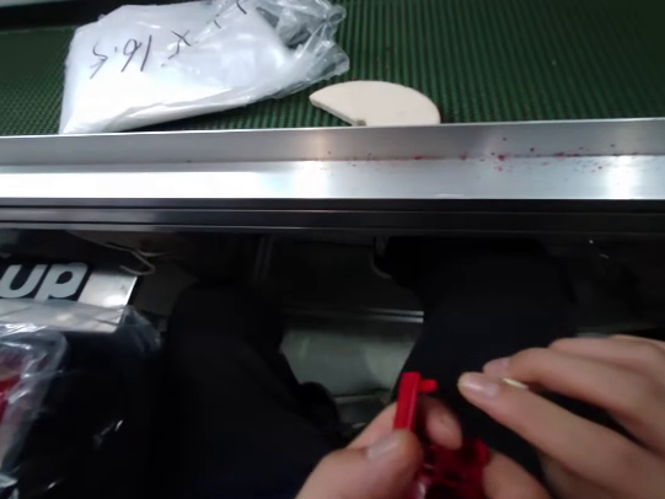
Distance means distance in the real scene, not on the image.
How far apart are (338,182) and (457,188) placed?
0.072 metres

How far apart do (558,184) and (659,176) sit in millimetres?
52

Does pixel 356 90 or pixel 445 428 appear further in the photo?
pixel 356 90

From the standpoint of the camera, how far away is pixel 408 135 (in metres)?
0.239

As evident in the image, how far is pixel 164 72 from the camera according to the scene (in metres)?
0.270

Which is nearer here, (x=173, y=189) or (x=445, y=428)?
(x=445, y=428)

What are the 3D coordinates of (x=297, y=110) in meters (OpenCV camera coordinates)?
(-0.027, -0.139, 0.278)

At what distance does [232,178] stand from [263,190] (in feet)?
0.079

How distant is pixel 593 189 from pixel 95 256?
21.70 inches

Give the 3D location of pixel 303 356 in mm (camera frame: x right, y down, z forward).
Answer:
(-90, 407, 1202)

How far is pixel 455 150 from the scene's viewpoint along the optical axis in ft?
0.781

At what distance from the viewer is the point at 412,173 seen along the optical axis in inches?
9.48

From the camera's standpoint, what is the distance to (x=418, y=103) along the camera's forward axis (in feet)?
0.821

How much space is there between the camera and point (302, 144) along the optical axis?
0.806 feet

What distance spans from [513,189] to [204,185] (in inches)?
7.56

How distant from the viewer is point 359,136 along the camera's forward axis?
24.3cm

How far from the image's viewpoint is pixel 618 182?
22.5cm

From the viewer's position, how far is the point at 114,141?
0.248 meters

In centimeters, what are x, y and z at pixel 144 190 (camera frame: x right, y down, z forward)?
(-12.8, -5.3, 25.4)

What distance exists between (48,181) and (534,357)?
314mm

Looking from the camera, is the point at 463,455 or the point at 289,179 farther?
the point at 289,179
